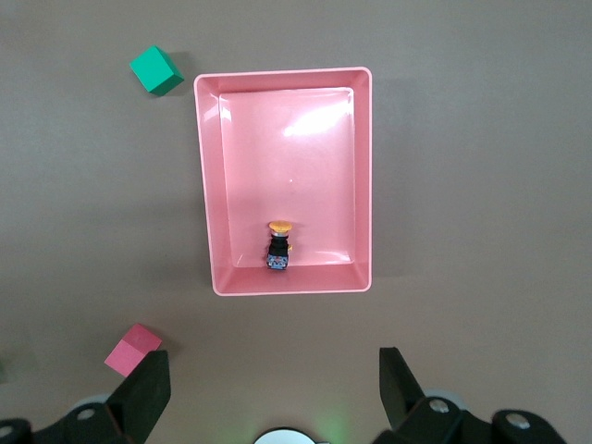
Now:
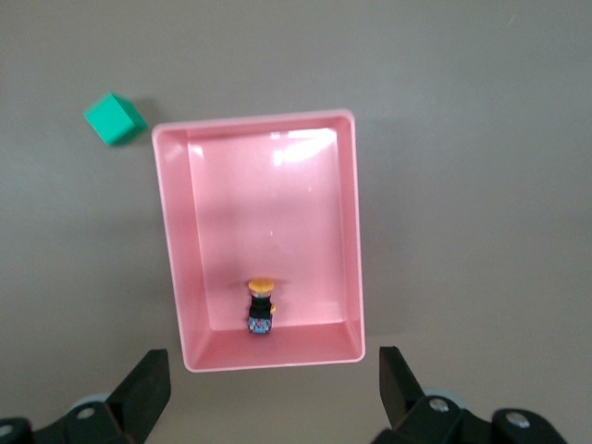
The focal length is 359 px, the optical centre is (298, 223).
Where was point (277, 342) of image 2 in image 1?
[293, 277]
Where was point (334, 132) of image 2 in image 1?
[351, 91]
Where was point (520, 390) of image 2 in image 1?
[505, 332]
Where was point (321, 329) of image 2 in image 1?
[332, 268]
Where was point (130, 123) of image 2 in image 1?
[171, 73]
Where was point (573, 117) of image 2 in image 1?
[570, 84]
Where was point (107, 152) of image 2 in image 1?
[149, 100]
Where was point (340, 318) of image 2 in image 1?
[349, 260]
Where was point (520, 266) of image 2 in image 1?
[512, 220]
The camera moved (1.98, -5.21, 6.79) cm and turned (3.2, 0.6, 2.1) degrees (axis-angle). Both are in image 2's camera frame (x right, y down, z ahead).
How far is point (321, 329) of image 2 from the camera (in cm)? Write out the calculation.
In image 1: (332, 268)
Lens distortion: small
With the camera's turn undone = (332, 268) rotated by (-3.2, -0.6, -2.1) degrees = (330, 287)
Shift in y = 287 - 329 = -42 px
Pixels from centre = 287 - 223 = 64 px
Depth = (focal length * move down - pixels from centre * move ahead) / shift = (359 * (-5.21) - 64 * 6.79) / (-42) = (-1870.39 - 434.56) / (-42) = -2304.95 / (-42) = 54.9 cm
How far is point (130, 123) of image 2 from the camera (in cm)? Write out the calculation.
In image 1: (171, 73)
Lens distortion: small
With the camera's turn undone = (171, 73) rotated by (-3.2, -0.6, -2.1) degrees = (165, 100)
Shift in x = 165 - 130 = 35 px
Pixels from centre = 165 - 298 = -133 px
Depth = (focal length * move right - pixels from centre * move ahead) / shift = (359 * 1.98 - (-133) * 6.79) / 35 = (710.82 - (-903.07)) / 35 = 1613.89 / 35 = 46.1 cm
